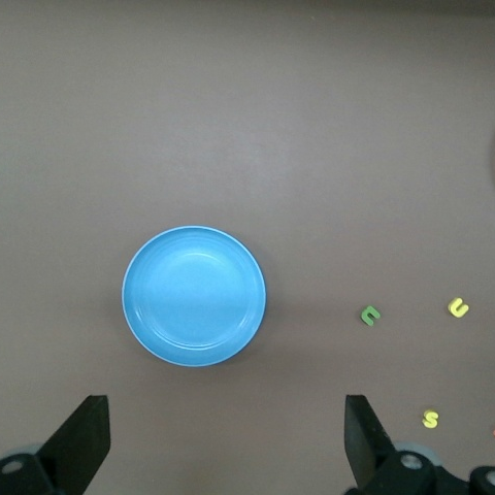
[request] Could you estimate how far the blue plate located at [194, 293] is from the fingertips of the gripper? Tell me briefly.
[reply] 41.4 cm in a straight line.
